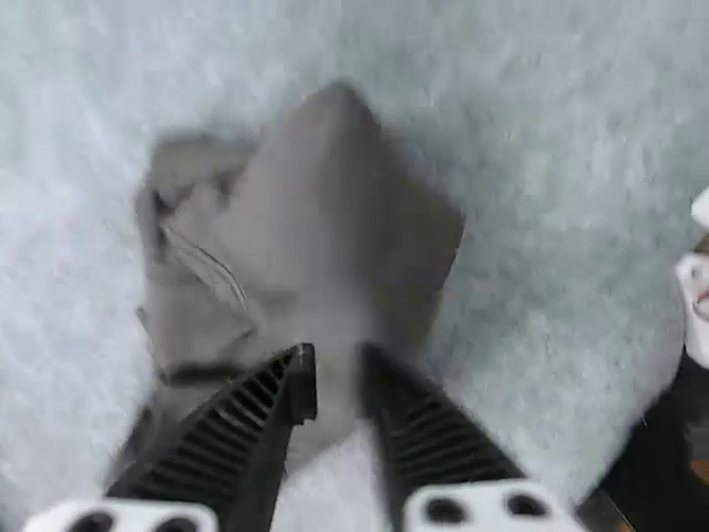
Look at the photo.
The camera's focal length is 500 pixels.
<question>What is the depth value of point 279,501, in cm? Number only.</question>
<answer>27.2</answer>
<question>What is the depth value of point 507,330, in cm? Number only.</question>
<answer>24.5</answer>
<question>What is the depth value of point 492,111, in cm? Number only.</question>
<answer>23.1</answer>
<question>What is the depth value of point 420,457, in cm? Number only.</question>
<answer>8.6</answer>
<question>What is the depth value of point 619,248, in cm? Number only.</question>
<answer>23.4</answer>
